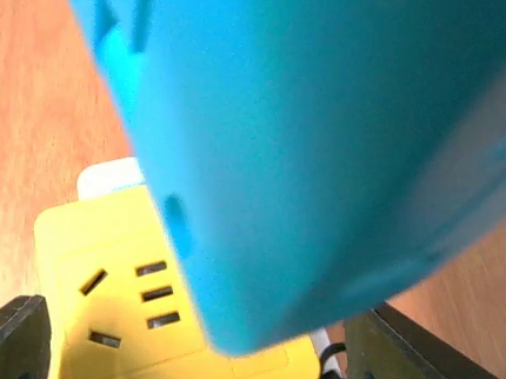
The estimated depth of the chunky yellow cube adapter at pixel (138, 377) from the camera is 10.2 cm.
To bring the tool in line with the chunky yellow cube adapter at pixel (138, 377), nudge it left.
